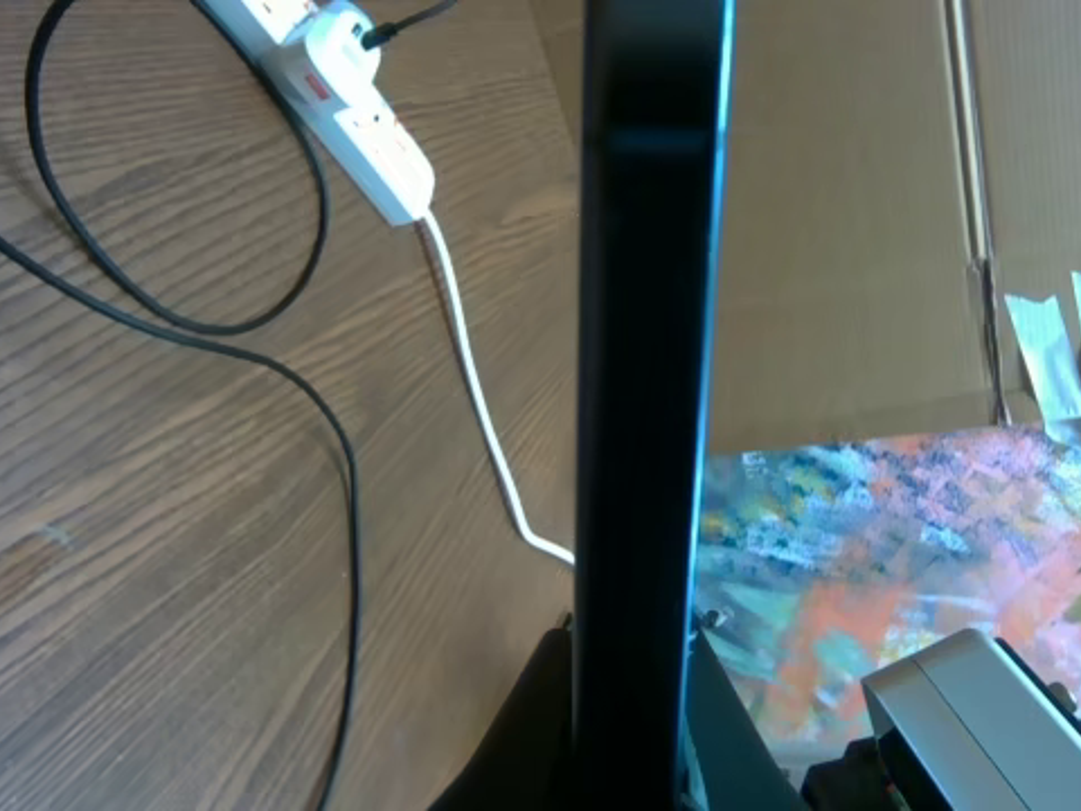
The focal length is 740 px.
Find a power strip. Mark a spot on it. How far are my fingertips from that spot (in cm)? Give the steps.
Where the fingertips would meet: at (587, 666), depth ~ 9.5 cm
Power strip: at (300, 37), depth ~ 43.6 cm
Forward = object depth - fingertip depth = 43.6 - 9.5 = 34.1 cm
Right of the fingertips ~ -17.5 cm
Down from the fingertips ~ -25.6 cm
Straight-line distance = sqrt(forward**2 + right**2 + down**2) = sqrt(34.1**2 + (-17.5)**2 + (-25.6)**2) = 46.1 cm
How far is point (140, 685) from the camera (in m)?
0.340
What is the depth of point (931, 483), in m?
1.009
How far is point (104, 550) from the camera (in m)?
0.333
